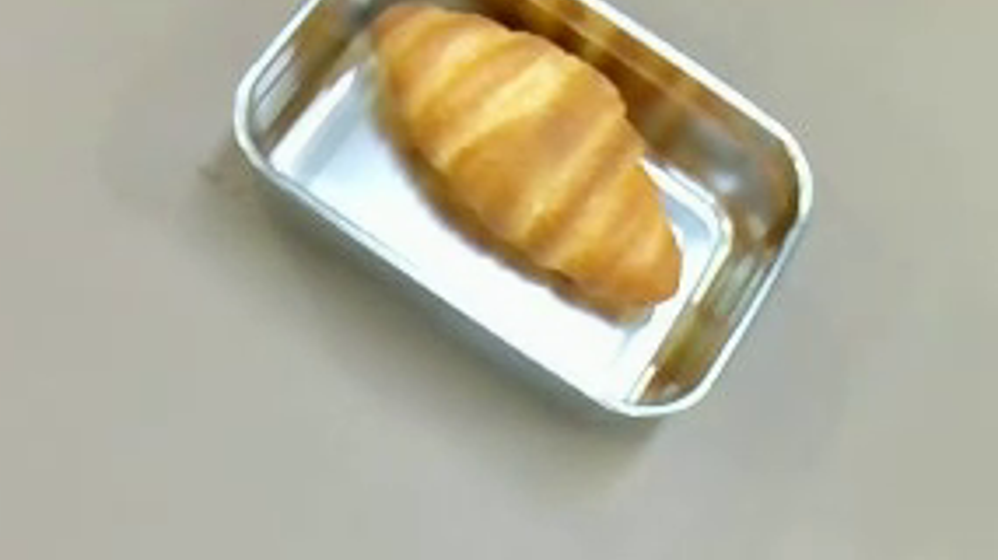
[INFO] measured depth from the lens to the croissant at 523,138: 43.5 cm
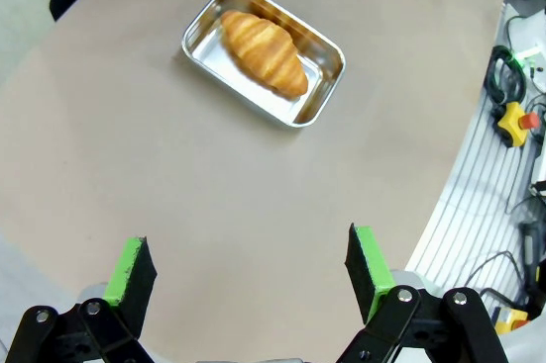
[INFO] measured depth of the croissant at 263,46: 43.6 cm
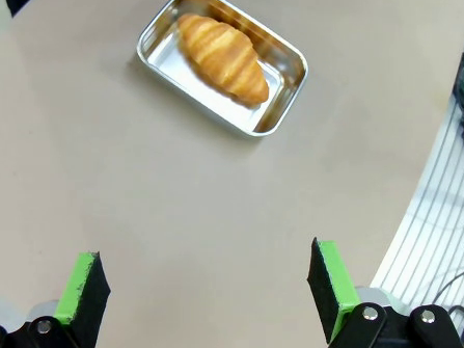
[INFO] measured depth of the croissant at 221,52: 43.6 cm
